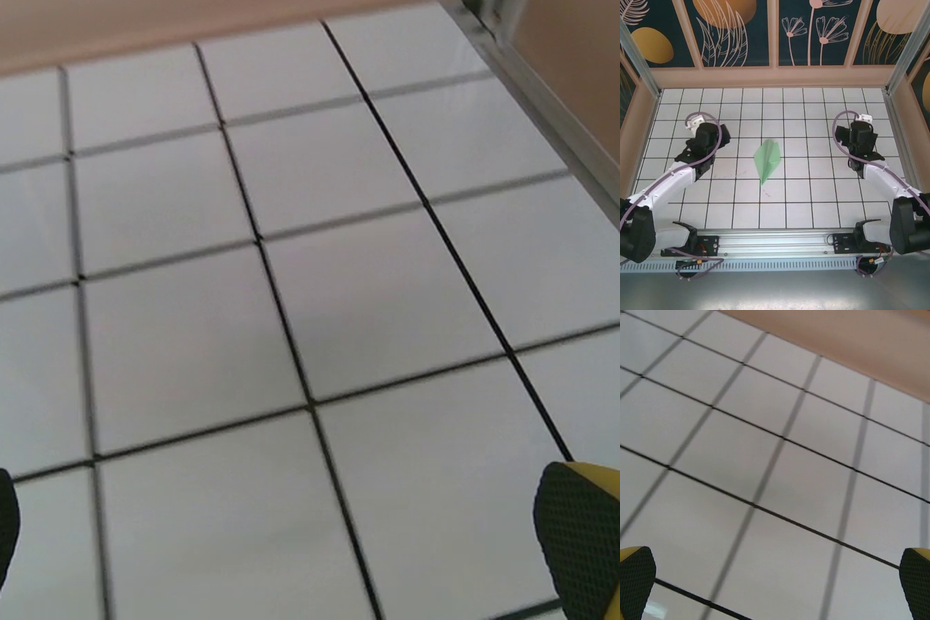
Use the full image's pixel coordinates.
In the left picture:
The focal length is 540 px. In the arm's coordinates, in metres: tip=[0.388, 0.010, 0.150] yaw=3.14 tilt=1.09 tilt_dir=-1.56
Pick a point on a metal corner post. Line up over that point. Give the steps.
Metal corner post: pixel (541, 84)
Spot straight below the gripper: (288, 599)
Error right in the picture ≈ 0.189 m
Error up in the picture ≈ 0.312 m
Picture right, in the arm's axes = (cos(yaw), sin(yaw)) = (cos(3.14), sin(3.14)) = (-1.000, 0.002)
Picture up, in the arm's axes = (-sin(yaw), cos(yaw)) = (-0.002, -1.000)
Move = error right × picture right + error up × picture up = 0.189 × (-1.000, 0.002) + 0.312 × (-0.002, -1.000) = (-0.190, -0.312) m
New position = tip + move = (0.388, 0.010) + (-0.190, -0.312) = (0.198, -0.302) m
Length of the move = √((-0.190)² + (-0.312)²) = 0.365 m
Lined up to begin with (within 0.02 m)? 0.365 ≥ 0.02, so no
